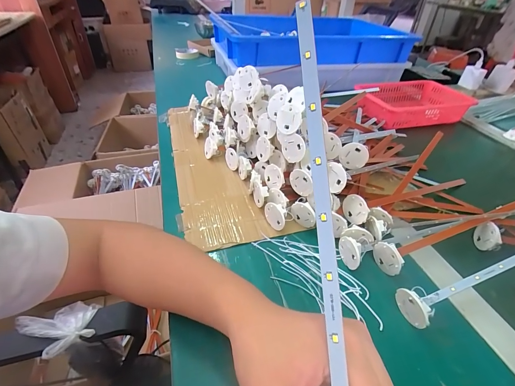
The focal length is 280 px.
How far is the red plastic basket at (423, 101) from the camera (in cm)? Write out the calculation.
Edges: (362, 108), (477, 100)
True size ≈ 29.1 cm
Apparent size = √((477 - 362)² + (108 - 100)²) = 115 px
Depth = focal length × true size / apparent size = 280 × 29.1 / 115 = 70.9 cm
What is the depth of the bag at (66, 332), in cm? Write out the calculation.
Edges: (15, 328), (102, 306)
True size ≈ 13.9 cm
Apparent size = √((102 - 15)² + (328 - 306)²) = 90 px
Depth = focal length × true size / apparent size = 280 × 13.9 / 90 = 43.2 cm
